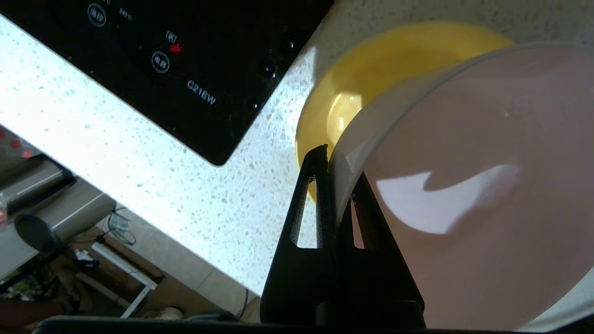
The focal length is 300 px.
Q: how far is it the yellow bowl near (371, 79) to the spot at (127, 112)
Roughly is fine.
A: 7 inches
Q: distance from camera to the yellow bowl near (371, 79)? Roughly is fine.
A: 7 inches
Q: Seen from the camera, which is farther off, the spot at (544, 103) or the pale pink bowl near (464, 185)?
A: the pale pink bowl near (464, 185)
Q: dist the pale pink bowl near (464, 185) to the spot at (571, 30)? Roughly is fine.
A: 4 inches
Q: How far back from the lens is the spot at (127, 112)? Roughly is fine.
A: 9 inches
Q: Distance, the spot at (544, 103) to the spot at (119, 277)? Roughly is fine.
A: 74 inches
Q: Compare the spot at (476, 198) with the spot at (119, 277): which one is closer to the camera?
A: the spot at (476, 198)
